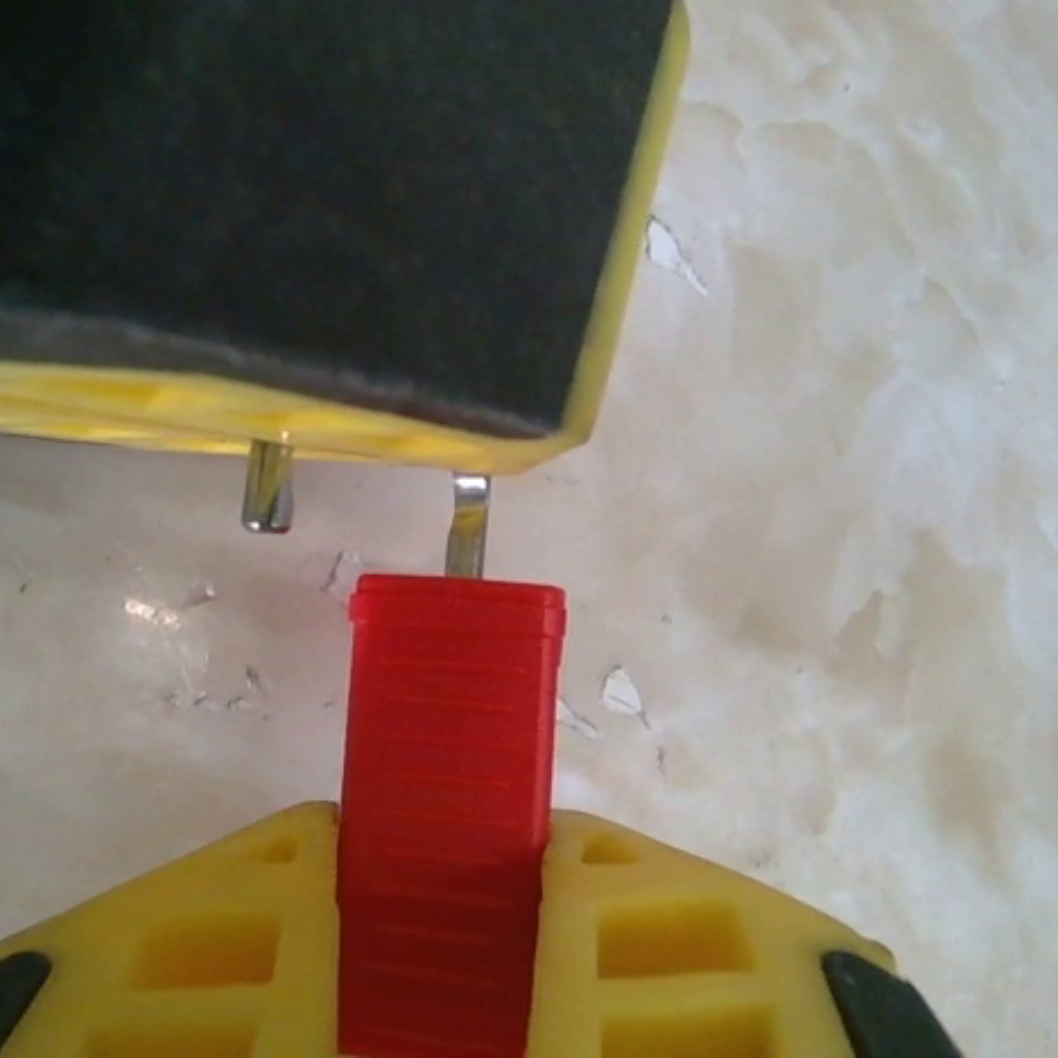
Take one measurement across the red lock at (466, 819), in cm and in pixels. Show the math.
Physical span ≈ 1.9 cm
Endpoints: (342, 813), (547, 823)
Span in pixels = √((547 − 342)² + (823 − 813)²) = 205 px
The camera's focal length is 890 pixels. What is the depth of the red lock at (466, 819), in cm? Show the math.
Distance from the camera = focal length × physical span / span in pixels = 890 × 1.9 / 205 = 8.2 cm
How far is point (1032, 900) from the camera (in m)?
0.17
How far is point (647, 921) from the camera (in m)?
0.07
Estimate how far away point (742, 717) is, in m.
0.15
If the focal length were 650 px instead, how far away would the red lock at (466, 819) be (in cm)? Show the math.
Distance from the camera = focal length × physical span / span in pixels = 650 × 1.9 / 205 = 6.0 cm
